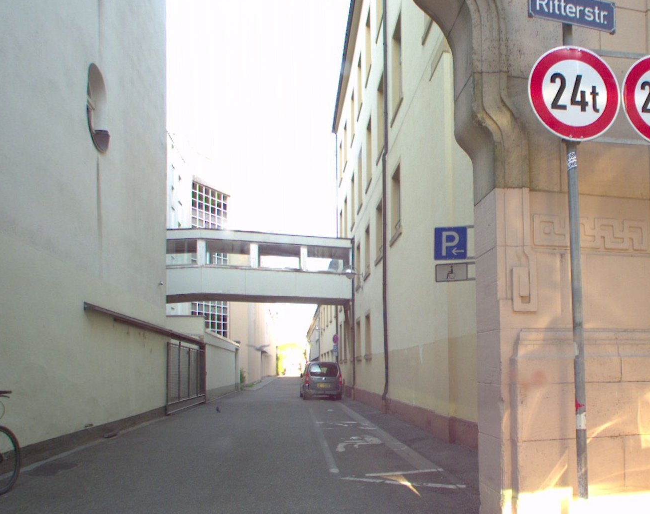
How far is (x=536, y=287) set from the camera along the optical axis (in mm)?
3020

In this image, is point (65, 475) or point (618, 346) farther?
point (65, 475)

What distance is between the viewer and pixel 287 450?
7.44 meters

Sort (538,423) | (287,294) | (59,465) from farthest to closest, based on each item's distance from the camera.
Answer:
(287,294) > (59,465) > (538,423)

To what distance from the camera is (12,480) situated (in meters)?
5.61

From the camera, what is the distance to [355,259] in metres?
21.9

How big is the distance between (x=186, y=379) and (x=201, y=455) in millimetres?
12854

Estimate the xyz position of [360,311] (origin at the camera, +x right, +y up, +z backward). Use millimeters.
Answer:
(1503, -2190, -19971)

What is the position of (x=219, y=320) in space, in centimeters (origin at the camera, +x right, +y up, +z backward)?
(-848, -536, -4216)

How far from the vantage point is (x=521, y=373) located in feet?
9.28

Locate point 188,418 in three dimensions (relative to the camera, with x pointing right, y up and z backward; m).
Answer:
(-3.50, -4.20, -12.96)

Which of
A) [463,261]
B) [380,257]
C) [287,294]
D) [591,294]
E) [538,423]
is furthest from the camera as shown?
[287,294]

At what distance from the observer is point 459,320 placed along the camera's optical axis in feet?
24.7

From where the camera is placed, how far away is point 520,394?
280 cm

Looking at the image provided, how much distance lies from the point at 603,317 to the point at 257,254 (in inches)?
769

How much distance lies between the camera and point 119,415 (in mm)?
10177

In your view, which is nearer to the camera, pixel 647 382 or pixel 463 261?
pixel 647 382

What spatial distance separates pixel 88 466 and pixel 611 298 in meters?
6.77

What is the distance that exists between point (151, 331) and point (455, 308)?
7.93 m

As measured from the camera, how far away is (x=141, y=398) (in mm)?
11609

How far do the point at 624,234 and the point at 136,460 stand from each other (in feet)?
22.7

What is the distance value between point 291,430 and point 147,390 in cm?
408

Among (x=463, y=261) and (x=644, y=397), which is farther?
(x=463, y=261)
